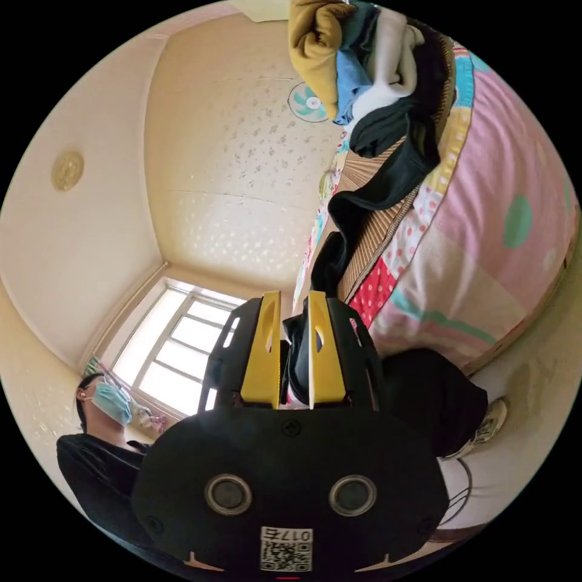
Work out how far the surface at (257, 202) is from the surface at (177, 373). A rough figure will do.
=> 2.7 m.
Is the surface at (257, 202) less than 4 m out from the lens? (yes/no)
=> Yes.
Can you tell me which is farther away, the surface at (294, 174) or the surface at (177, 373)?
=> The surface at (177, 373).
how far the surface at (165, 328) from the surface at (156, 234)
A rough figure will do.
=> 1.7 m.
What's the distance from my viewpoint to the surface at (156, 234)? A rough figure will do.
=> 2.4 m.
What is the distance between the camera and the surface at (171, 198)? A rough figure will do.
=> 1.9 m.
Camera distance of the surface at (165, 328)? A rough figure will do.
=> 2.4 m.
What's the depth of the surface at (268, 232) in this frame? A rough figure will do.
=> 2.3 m.
